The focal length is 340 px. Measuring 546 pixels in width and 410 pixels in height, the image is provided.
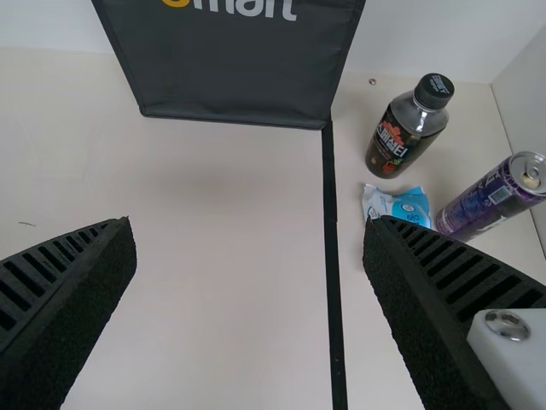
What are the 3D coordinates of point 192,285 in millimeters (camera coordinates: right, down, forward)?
(-103, 103, 424)

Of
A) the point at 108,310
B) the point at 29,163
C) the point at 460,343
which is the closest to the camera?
the point at 460,343

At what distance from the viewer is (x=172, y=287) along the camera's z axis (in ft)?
1.384

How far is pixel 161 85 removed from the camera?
18.67 inches

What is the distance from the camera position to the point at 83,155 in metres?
0.492

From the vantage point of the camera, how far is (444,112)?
0.400 meters

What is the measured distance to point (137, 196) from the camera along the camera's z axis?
470mm

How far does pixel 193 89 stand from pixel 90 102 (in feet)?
0.612

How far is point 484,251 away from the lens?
0.473m

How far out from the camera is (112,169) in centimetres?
48.5

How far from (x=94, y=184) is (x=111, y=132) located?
0.090 m

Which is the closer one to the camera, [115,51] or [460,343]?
[460,343]

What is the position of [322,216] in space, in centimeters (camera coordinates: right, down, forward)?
(7.0, 1.7, 47.7)

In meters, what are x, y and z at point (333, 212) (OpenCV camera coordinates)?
(0.085, 0.011, 0.481)

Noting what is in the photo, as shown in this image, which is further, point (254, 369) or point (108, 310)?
point (254, 369)

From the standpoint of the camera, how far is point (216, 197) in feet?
1.567

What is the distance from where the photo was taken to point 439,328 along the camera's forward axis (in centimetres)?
6.6

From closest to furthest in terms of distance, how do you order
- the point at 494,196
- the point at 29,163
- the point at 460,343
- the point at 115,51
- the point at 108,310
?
the point at 460,343 → the point at 108,310 → the point at 494,196 → the point at 115,51 → the point at 29,163

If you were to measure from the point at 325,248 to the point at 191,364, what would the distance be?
8.67 inches

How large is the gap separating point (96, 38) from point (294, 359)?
585mm

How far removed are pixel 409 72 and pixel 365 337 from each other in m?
0.467

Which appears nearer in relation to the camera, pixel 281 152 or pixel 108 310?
pixel 108 310

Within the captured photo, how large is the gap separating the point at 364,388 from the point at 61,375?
39.4cm
